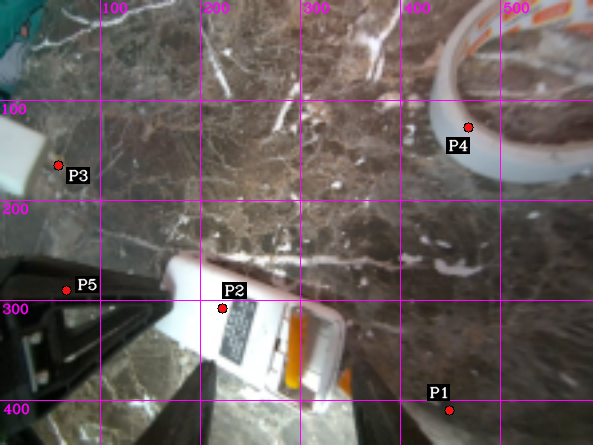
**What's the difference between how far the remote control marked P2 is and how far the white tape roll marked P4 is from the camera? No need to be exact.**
about 28 millimeters

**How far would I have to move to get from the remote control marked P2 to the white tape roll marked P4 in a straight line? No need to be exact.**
about 163 millimeters

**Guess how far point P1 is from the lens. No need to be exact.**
about 127 millimeters

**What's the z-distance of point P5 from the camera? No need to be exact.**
about 118 millimeters

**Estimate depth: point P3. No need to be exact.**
about 266 millimeters

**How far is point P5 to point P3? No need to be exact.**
about 231 millimeters

